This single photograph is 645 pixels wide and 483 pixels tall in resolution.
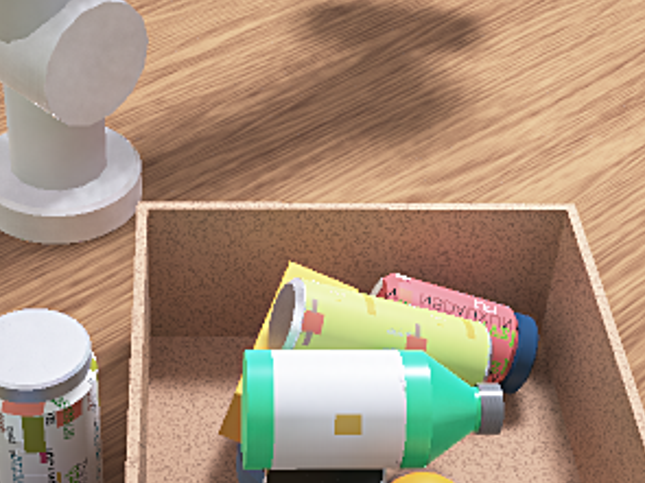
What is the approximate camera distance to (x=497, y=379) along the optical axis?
0.98 meters

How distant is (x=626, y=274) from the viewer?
112.9cm

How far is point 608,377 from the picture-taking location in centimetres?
89.0

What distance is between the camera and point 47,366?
822mm

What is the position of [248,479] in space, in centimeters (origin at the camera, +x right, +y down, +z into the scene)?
(-4.7, 15.2, 91.4)

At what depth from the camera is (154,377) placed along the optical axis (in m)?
1.00

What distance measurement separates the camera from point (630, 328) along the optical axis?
42.48 inches

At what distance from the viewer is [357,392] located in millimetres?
804

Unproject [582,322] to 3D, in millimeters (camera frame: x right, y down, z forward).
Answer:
(172, 54, 949)

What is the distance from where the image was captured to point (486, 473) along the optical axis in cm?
95.3

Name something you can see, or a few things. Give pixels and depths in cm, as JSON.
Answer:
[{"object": "bottle", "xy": [357, 409], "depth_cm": 80.1}, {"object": "jar", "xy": [38, 418], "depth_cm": 82.1}]
